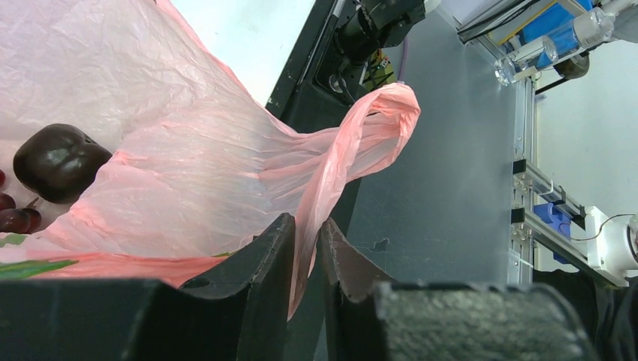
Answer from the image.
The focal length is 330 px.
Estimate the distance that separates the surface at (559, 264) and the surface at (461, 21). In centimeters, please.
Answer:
roughly 64.0 cm
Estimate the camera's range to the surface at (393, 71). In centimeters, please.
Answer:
roughly 57.8 cm
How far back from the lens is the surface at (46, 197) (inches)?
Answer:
roughly 10.0 in
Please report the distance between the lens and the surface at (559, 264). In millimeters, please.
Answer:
roughly 804 mm
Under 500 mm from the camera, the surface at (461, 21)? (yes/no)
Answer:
no
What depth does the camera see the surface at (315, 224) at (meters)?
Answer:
roughly 0.132 m
